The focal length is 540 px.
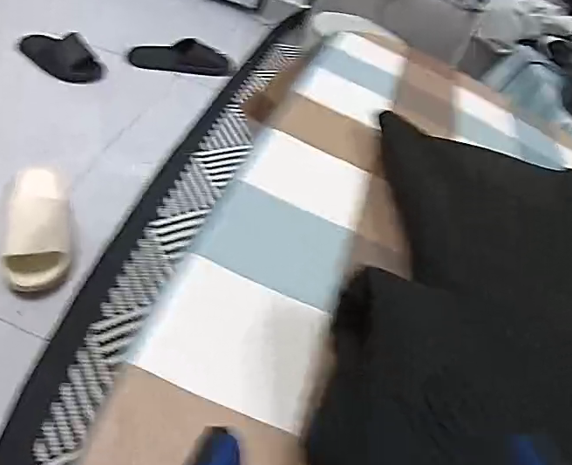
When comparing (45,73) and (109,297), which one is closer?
(109,297)

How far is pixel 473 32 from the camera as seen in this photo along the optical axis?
1.448 metres

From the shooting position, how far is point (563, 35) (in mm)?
1346

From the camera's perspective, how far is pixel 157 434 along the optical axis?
175 mm

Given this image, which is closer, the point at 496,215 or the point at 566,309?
the point at 566,309

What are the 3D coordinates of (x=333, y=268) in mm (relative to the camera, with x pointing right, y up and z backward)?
(23, -18, -266)

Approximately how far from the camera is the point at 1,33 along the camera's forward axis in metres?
1.227

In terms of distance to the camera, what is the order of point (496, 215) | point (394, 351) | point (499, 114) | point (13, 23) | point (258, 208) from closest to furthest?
point (394, 351)
point (258, 208)
point (496, 215)
point (499, 114)
point (13, 23)

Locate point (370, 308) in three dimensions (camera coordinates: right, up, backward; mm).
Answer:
(36, -33, -229)

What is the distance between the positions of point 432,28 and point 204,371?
1.505 m

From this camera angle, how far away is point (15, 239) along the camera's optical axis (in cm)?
73.2

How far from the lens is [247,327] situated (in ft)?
0.730

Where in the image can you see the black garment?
(551, 414)

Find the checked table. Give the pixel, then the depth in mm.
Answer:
(263, 222), 273 mm

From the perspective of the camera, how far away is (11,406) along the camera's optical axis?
0.595 meters

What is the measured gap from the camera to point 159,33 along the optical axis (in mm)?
1463

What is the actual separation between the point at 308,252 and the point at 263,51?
4.641ft

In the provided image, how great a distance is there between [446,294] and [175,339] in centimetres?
13.3

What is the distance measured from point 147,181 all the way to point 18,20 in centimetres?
77.5
